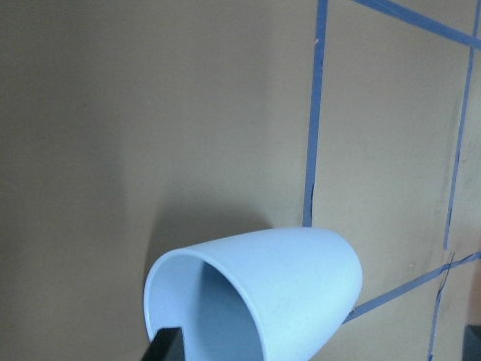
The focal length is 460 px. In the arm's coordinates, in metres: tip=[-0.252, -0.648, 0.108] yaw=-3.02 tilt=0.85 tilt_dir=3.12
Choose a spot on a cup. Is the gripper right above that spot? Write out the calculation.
Cup: pixel (257, 299)
Spot straight below the gripper: (232, 293)
Error right in the picture ~ 0.008 m
Error up in the picture ~ -0.004 m
Picture right, in the arm's axes = (cos(yaw), sin(yaw)) = (cos(-3.02), sin(-3.02)) = (-0.993, -0.121)
Picture up, in the arm's axes = (-sin(yaw), cos(yaw)) = (0.121, -0.993)
Move = error right * picture right + error up * picture up = 0.008 * (-0.993, -0.121) + (-0.004) * (0.121, -0.993) = (-0.008, 0.003) m
Target = tip + move = (-0.252, -0.648) + (-0.008, 0.003) = (-0.260, -0.645) m
Length of the move = sqrt((-0.008)**2 + 0.003**2) = 0.009 m
Lined up (within 0.02 m)? 0.009 < 0.02, so yes
